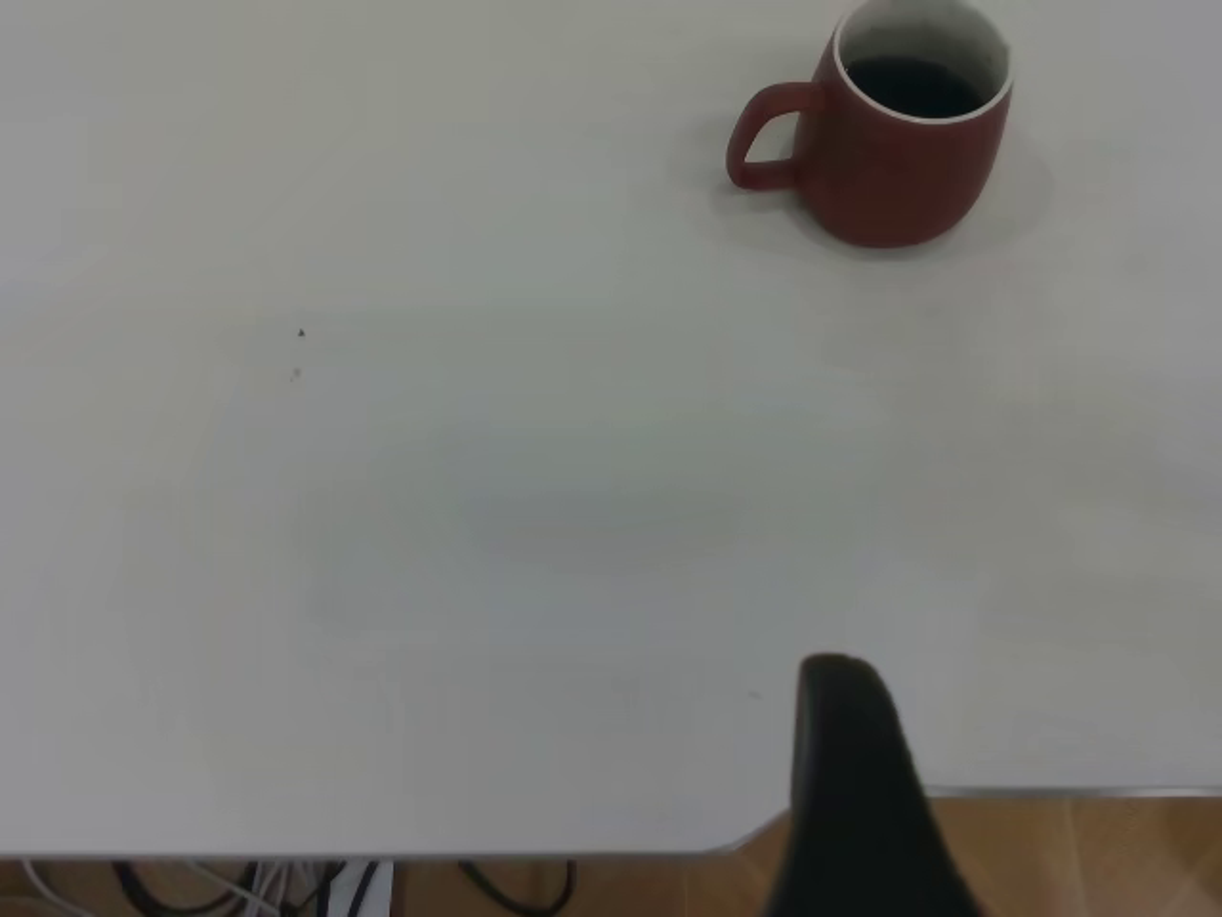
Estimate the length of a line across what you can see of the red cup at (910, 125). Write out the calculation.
Actual size ≈ 9.1 cm
Edges: (814, 74), (991, 168)
Size in pixels = √((991 − 814)² + (168 − 74)²) = 200 px
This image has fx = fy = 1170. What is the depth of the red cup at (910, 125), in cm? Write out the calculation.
Depth = focal length × actual size / size in pixels = 1170 × 9.1 / 200 = 53.2 cm
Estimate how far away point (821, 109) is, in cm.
52.5
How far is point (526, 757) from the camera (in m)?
0.469
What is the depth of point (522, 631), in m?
0.492
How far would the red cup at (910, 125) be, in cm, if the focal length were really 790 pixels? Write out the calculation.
Depth = focal length × actual size / size in pixels = 790 × 9.1 / 200 = 35.9 cm
